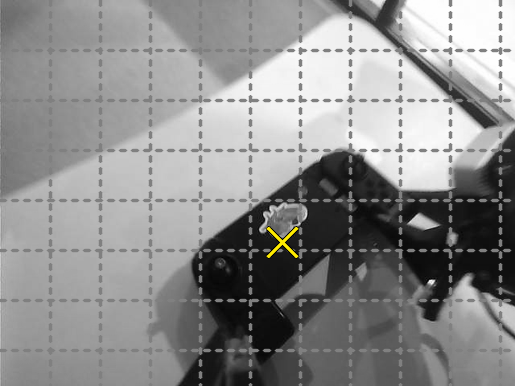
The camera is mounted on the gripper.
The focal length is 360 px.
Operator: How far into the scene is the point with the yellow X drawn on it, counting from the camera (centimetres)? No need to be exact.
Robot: Maybe 34 centimeters.
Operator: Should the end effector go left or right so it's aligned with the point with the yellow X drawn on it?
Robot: Right, that's it.
